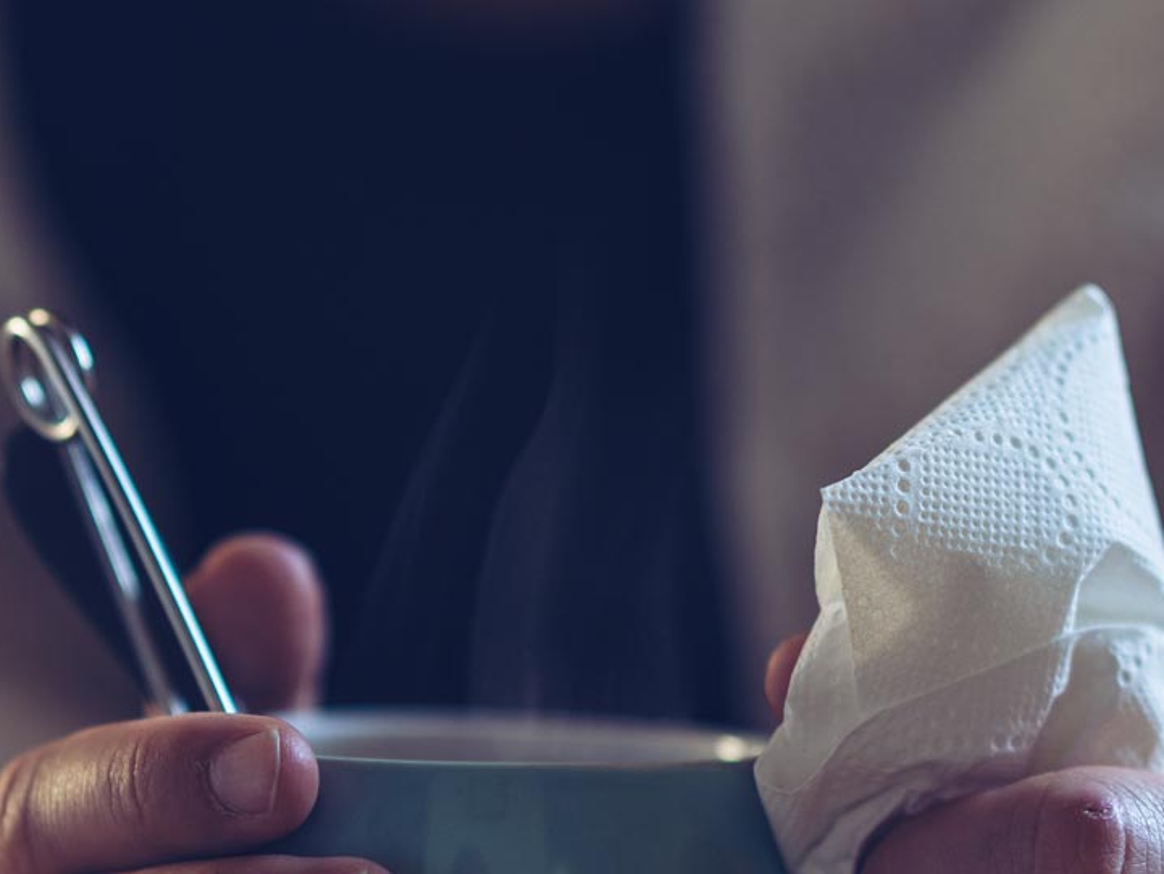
The spot at pixel (1082, 378) has a depth from the camera of 34.7 centimeters.
The distance between the lens and the metal spoon is 36.0 centimeters.
A string stretched from the crumpled white tissue at (977, 643) to the metal spoon at (102, 508) would measure 11.0 centimeters.
From the viewpoint of this photo, the crumpled white tissue at (977, 643) is 33.6 centimeters away.
From where the picture was taken, the spot at pixel (1043, 865) is about 33.4 centimeters away.
From the lens, the spot at pixel (210, 792) is about 33.5 centimeters away.
From the viewpoint of this photo, the spot at pixel (1117, 852) is 33.5 centimeters away.
